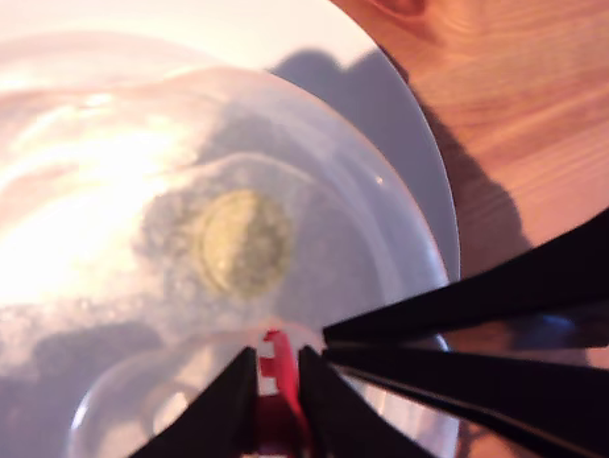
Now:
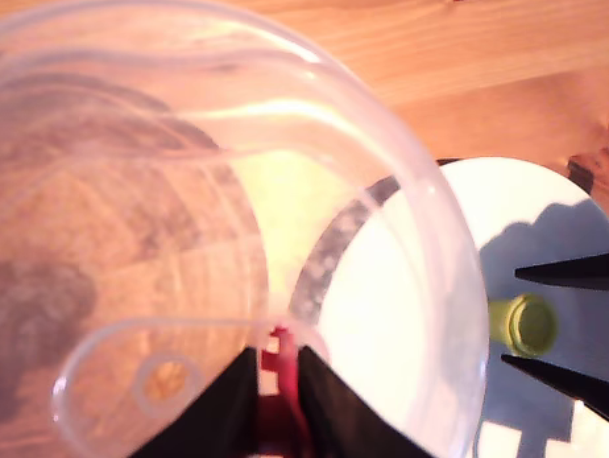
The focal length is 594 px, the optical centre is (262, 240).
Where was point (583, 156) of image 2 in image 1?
out of view
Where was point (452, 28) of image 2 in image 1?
out of view
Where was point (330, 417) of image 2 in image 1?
on the gripper
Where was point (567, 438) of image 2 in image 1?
hidden
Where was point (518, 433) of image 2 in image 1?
hidden
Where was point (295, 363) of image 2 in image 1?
on the gripper
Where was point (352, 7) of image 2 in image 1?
out of view
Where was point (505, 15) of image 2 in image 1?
out of view
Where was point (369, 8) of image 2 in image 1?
out of view
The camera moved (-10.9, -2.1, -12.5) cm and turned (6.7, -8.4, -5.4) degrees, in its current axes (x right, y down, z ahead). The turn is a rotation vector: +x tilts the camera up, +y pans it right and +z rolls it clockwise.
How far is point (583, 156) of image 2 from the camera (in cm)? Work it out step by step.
Same point in image 1: out of view, so can't triangulate
Depth by eye ~ 34.4 cm
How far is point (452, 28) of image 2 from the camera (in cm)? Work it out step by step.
Same point in image 1: out of view, so can't triangulate
Depth by eye ~ 31.5 cm
